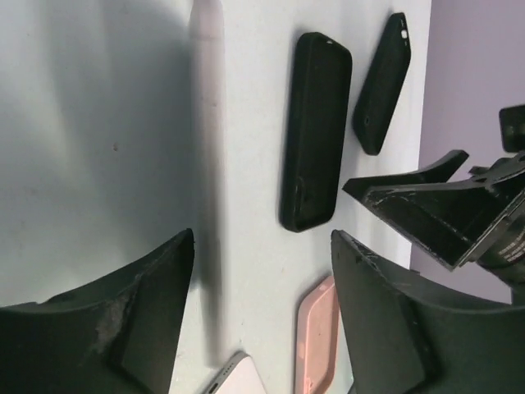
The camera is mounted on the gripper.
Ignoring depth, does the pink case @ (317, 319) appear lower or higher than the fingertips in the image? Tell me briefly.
The pink case @ (317, 319) is lower in the image.

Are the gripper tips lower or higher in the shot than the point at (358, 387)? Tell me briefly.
In the shot, the gripper tips appear higher than the point at (358, 387).

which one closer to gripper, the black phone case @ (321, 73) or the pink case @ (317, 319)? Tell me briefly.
Go with the black phone case.

